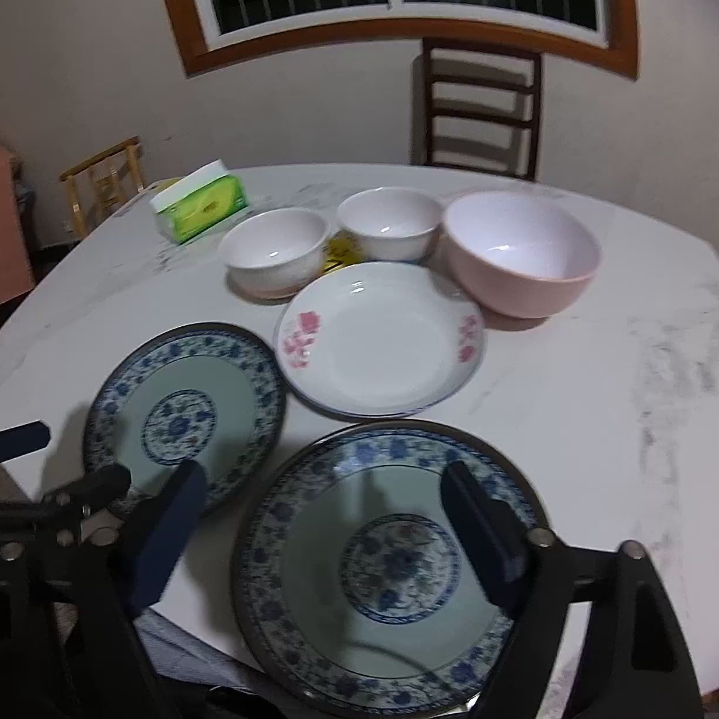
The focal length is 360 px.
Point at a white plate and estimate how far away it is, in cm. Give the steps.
Position in the image: (380, 340)
Endpoints: (274, 347), (485, 332)
Span in pixels = √((485 − 274)² + (347 − 332)²) = 212 px
Real span ≈ 17.1 cm
Distance from the camera = focal length × real span ÷ span in pixels = 360 × 17.1 ÷ 212 = 29.0 cm
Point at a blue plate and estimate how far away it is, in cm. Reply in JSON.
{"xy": [386, 561], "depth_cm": 19.4}
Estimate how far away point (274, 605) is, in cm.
17.9
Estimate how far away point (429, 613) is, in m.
0.168
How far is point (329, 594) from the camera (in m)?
0.186
